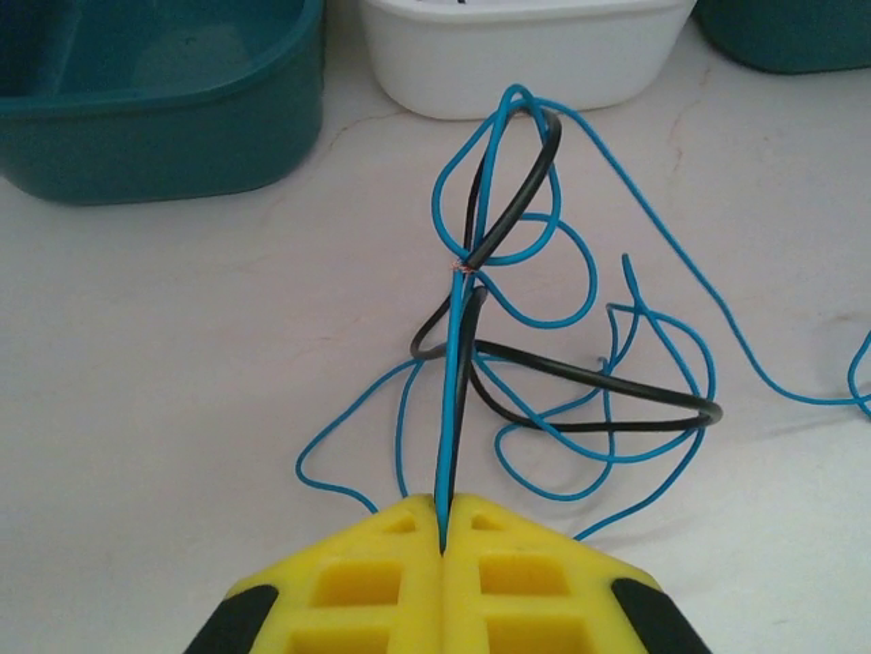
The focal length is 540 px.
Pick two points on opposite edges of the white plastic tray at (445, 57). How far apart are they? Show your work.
Physical size ≈ 12.8 cm
Opposite edges: (372, 59), (664, 59)
Size in the image = 664 − 372 = 292 px
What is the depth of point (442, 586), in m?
0.063
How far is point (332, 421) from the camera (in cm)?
18.9
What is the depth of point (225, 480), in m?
0.181
